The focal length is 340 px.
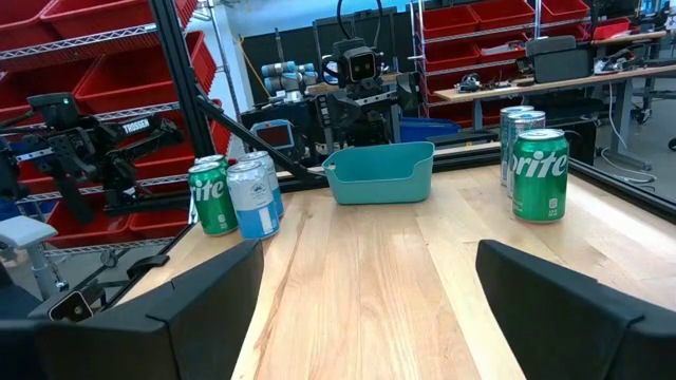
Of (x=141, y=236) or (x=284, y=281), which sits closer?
(x=284, y=281)

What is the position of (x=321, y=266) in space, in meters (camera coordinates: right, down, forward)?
(-0.023, 0.099, 0.458)

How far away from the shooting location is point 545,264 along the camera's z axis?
8.6cm

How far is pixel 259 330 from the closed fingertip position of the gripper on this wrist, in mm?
294

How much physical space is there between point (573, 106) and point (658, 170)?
2.376 ft

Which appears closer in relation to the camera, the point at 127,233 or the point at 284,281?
the point at 284,281

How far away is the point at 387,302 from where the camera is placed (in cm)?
36.8

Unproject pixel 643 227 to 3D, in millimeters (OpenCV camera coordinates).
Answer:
(381, 43, 423)

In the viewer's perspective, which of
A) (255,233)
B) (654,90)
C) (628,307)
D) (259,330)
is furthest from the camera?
(654,90)

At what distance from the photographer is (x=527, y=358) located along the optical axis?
0.083 metres

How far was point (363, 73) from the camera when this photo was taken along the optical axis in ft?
1.919

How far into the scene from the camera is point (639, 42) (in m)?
2.642

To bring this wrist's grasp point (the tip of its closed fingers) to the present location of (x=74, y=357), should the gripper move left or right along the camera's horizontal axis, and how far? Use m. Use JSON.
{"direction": "left", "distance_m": 0.042}

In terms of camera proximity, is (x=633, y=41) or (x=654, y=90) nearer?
(x=633, y=41)

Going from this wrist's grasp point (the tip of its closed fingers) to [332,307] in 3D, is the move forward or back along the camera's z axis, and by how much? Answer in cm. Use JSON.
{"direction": "forward", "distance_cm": 26.5}

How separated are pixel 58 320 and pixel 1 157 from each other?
58.0 cm

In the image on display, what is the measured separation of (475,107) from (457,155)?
6.529ft

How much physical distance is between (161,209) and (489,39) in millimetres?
2940

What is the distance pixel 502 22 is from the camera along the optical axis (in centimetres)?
279.6

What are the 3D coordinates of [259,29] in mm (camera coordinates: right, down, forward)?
(-757, -1562, 3241)

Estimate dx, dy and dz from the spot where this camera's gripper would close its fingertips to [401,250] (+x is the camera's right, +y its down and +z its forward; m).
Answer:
(0.075, 0.060, 0.355)

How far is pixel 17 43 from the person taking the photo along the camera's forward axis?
1.090m

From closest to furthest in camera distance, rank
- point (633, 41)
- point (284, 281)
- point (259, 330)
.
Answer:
point (259, 330) < point (284, 281) < point (633, 41)

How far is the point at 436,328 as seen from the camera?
32.1 centimetres

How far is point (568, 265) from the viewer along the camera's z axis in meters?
0.377

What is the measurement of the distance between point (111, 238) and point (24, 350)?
2.235m

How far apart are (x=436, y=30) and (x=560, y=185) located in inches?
107.35
